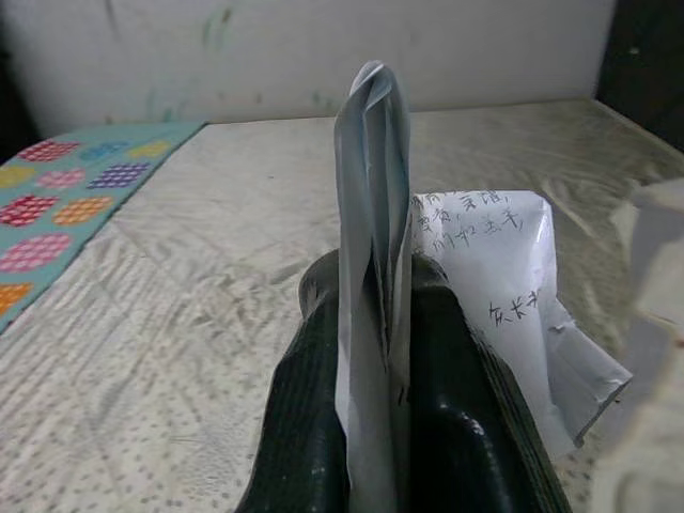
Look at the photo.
From where this photo was taken, how far away is the paper @ (481, 278)? Report lengths in centimeters.
11.4 centimetres
Camera distance of pixel (189, 143)? Report lengths in centimeters.
127.7 centimetres
Find out if pixel (264, 181) is farther than 200 centimetres from the camera
No
What's the camera depth reading for pixel (589, 455)? Report lengths in centimeters.
42.9 centimetres
How far away from the viewer does pixel (532, 245) sit? Report lengths in centimeters.
11.6 centimetres
how far away is the paper @ (481, 278) from pixel (532, 245)
Report lengths in centimeters.
1.7 centimetres
distance from pixel (189, 143) to pixel (589, 455)? Report lengths in centimeters.
122.0 centimetres
